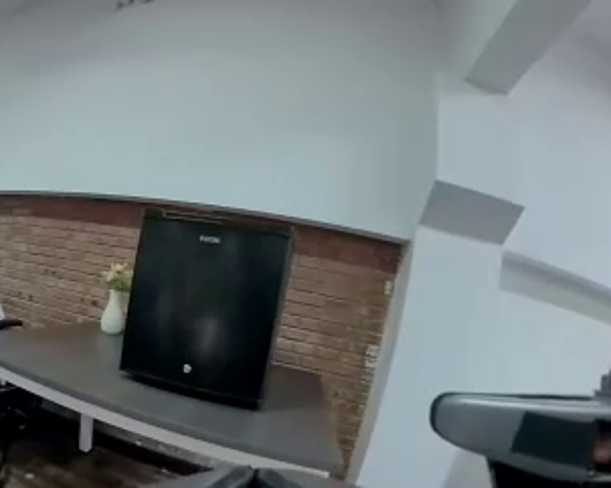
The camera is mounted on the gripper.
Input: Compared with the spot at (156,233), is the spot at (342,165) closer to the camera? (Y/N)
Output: N
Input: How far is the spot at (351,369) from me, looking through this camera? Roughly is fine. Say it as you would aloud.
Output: Five feet
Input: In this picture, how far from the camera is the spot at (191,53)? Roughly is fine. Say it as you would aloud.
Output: Five feet
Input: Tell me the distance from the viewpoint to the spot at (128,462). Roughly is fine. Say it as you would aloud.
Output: Four feet
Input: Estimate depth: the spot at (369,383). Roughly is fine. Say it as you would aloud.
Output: Five feet
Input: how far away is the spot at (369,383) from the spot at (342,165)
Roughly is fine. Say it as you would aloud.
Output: Three feet
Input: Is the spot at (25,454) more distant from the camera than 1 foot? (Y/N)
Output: Y
